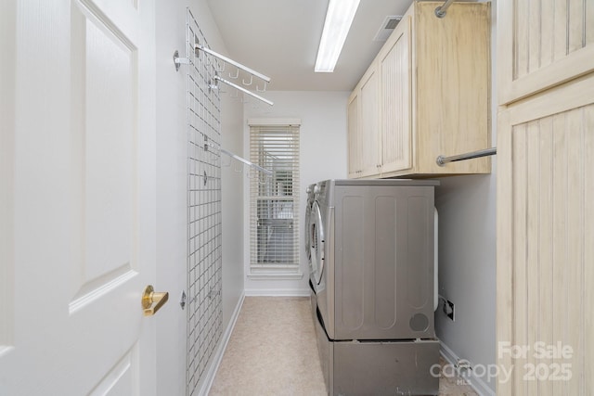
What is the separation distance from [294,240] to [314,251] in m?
1.13

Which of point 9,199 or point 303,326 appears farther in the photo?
point 303,326

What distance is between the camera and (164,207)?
3.58 feet

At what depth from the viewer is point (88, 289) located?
50 cm

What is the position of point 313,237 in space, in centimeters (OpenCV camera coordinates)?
(15, 36, 216)

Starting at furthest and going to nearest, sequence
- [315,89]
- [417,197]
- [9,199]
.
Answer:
[315,89] > [417,197] > [9,199]

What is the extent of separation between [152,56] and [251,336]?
2.31 metres

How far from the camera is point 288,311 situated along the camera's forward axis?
2.76 m

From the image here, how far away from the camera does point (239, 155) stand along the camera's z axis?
9.89 feet

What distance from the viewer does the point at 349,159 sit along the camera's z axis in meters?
3.11

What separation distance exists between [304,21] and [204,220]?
1686mm

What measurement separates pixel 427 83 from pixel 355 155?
136 centimetres

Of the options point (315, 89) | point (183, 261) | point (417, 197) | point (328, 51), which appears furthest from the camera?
point (315, 89)

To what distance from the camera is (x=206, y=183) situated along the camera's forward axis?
1.63 m

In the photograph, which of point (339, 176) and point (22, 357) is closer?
point (22, 357)

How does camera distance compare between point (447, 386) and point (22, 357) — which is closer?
point (22, 357)

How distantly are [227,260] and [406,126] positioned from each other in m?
1.91

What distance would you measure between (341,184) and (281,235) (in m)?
1.81

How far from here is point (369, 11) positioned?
1.76 metres

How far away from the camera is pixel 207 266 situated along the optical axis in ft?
5.41

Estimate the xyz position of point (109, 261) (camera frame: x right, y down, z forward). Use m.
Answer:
(-0.45, 0.15, 0.57)

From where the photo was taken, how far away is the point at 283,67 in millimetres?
2557

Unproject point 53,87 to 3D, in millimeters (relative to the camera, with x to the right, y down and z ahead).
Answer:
(-433, -196, 423)
